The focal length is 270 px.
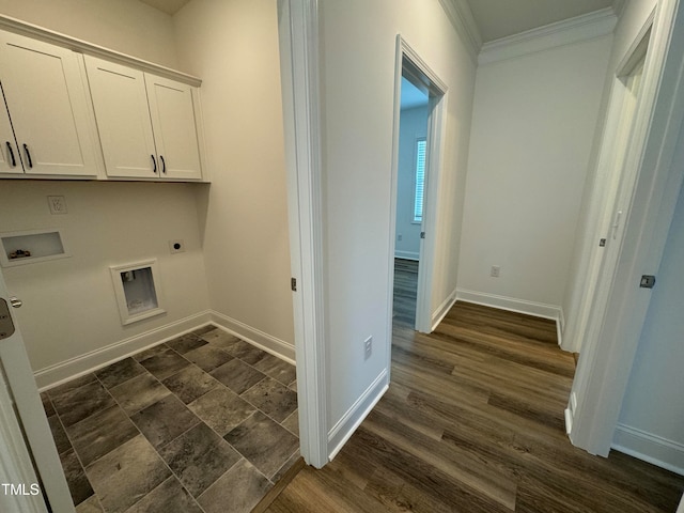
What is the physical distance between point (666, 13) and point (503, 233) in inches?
82.5

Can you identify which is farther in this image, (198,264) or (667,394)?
(198,264)

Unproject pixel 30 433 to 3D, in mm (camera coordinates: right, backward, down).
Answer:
(-785, -688, 446)

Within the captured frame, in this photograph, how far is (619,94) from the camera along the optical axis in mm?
1954

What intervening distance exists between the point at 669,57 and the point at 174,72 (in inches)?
112

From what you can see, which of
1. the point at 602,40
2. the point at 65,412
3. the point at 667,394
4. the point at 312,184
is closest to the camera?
the point at 312,184

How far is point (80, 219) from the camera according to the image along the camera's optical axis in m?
1.97

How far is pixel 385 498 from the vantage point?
49.3 inches

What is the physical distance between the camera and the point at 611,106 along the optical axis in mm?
2004

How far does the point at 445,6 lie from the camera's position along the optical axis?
1.97 metres

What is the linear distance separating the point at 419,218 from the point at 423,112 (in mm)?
1874

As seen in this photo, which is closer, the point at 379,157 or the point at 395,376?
the point at 379,157

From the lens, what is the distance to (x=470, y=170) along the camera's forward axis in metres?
3.12

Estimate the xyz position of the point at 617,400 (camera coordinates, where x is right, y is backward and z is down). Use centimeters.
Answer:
(137, -136, 72)

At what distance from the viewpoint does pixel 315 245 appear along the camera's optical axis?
111 cm

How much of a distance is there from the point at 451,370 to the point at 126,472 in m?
2.10

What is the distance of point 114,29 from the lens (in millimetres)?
2006

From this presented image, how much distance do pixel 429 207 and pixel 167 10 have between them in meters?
2.69

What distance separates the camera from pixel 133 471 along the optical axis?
1.38 meters

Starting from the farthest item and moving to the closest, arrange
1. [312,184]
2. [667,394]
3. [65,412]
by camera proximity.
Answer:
[65,412]
[667,394]
[312,184]

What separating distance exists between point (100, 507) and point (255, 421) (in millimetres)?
724

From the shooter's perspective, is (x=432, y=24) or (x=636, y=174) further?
(x=432, y=24)

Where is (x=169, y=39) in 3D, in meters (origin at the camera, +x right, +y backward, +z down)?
(-1.45, -2.29, -1.82)
